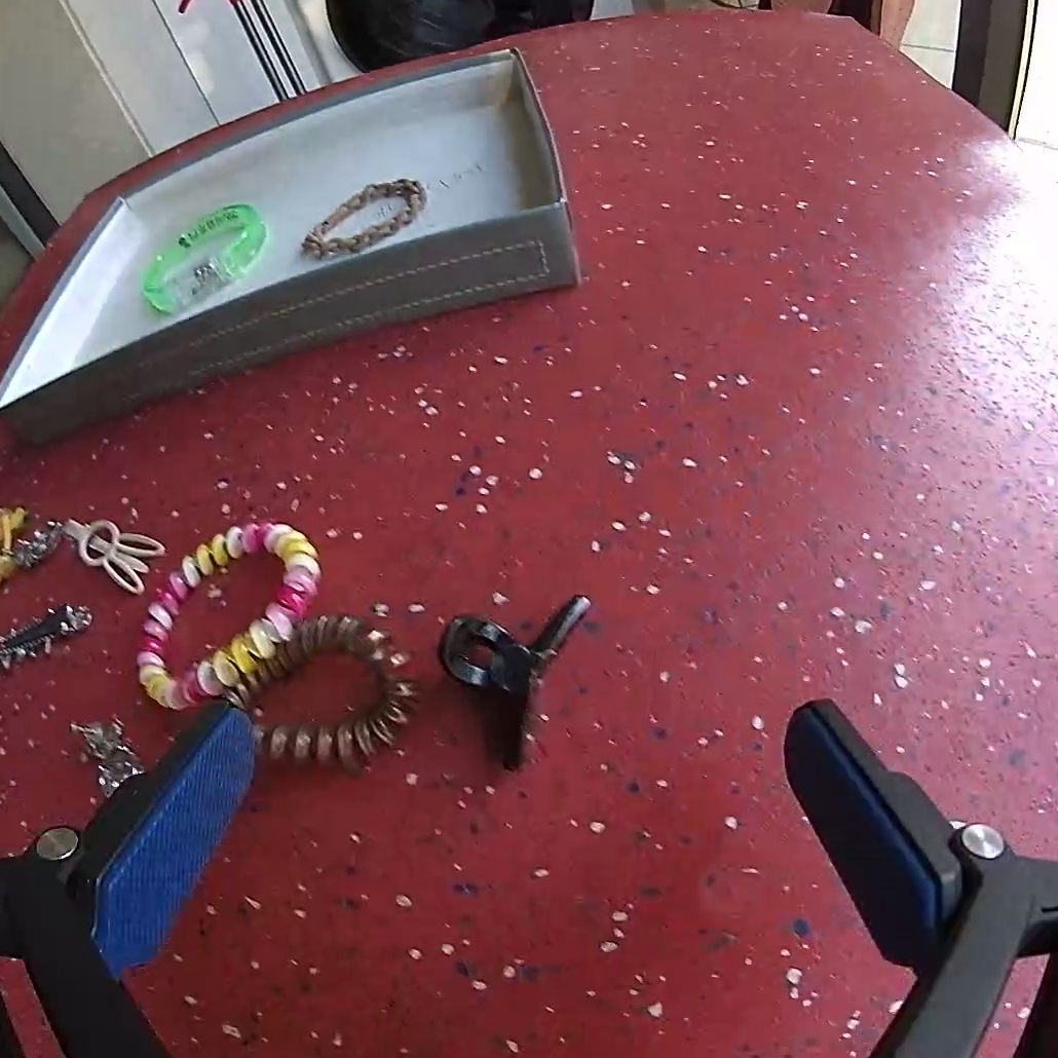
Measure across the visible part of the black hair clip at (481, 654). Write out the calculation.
True size ~ 2.4 cm
Endpoints: (442, 637), (541, 680)
Apparent size = sqrt((541 - 442)**2 + (680 - 637)**2) = 108 px
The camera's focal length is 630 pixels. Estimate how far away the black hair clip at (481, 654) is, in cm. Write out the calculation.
Distance = focal length * true size / apparent size = 630 * 2.4 / 108 = 14.0 cm
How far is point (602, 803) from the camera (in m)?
0.13
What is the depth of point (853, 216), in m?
0.21
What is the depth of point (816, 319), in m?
0.19
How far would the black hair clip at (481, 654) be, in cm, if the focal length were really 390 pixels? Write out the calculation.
Distance = focal length * true size / apparent size = 390 * 2.4 / 108 = 8.7 cm
